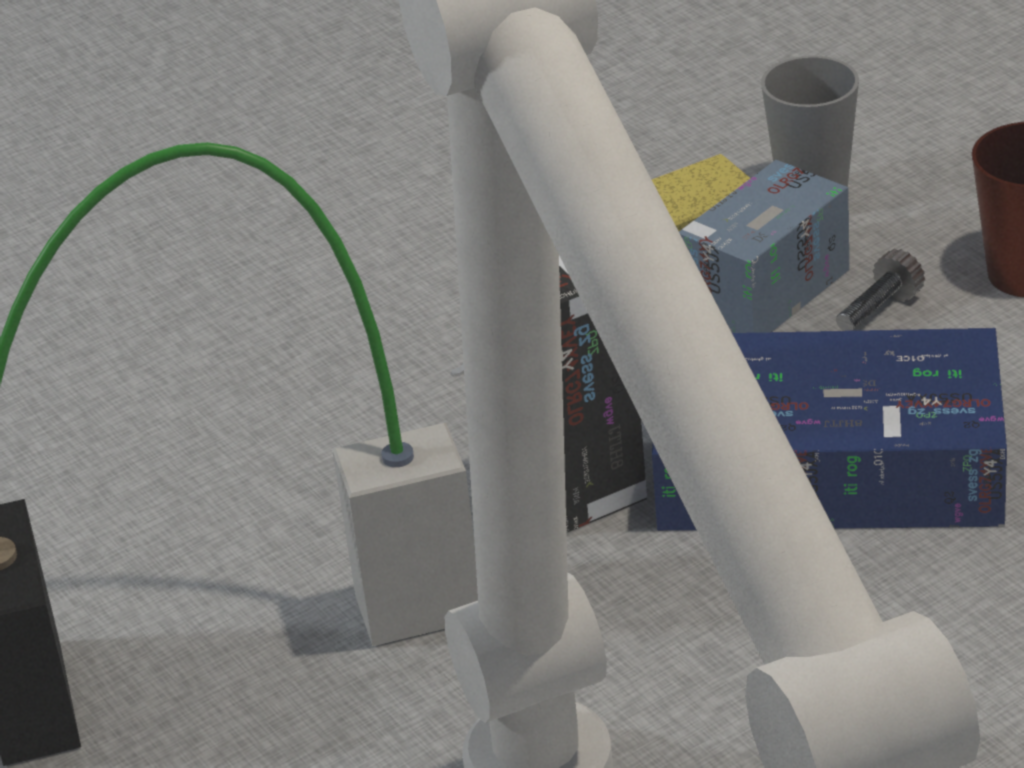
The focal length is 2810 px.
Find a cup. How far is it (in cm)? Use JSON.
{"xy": [812, 114], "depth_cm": 215.4}
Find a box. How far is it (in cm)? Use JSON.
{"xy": [771, 246], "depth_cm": 206.8}
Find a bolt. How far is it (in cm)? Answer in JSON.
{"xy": [890, 283], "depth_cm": 210.8}
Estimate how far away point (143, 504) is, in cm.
201.3
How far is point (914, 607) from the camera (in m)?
1.857
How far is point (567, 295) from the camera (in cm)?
184.1
